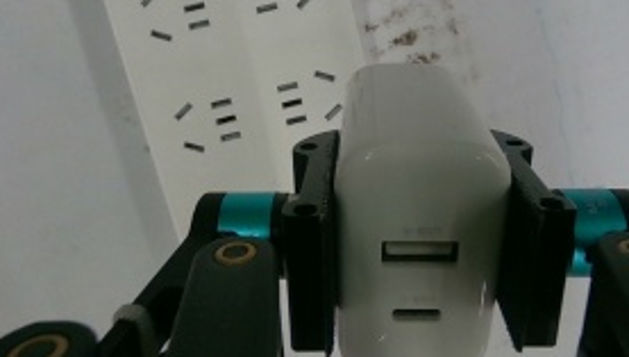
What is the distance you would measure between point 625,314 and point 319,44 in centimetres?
14.2

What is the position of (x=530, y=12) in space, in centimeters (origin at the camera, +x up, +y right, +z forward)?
(7.2, 9.3, 20.2)

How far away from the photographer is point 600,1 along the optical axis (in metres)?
0.200

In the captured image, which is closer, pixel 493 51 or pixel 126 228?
pixel 493 51

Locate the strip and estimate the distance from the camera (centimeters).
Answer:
(205, 19), 17.8 centimeters

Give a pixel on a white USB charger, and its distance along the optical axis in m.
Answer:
[421,223], 0.084 m

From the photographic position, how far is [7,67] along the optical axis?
0.211m

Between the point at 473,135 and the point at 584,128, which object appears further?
the point at 584,128

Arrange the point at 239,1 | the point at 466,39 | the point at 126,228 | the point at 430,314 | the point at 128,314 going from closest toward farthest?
the point at 128,314
the point at 430,314
the point at 239,1
the point at 466,39
the point at 126,228

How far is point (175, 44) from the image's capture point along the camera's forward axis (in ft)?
0.591

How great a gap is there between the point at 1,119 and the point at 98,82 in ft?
0.144

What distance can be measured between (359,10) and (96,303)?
0.174m

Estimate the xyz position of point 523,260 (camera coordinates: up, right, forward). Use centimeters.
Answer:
(-1.4, 3.5, 8.0)

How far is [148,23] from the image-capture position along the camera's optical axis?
17.9cm

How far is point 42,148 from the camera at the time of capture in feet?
0.717

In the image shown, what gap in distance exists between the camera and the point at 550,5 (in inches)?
7.90

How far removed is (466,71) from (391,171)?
5.72 inches

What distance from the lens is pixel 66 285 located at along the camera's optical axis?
0.232m

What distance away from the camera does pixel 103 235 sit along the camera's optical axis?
22.7cm
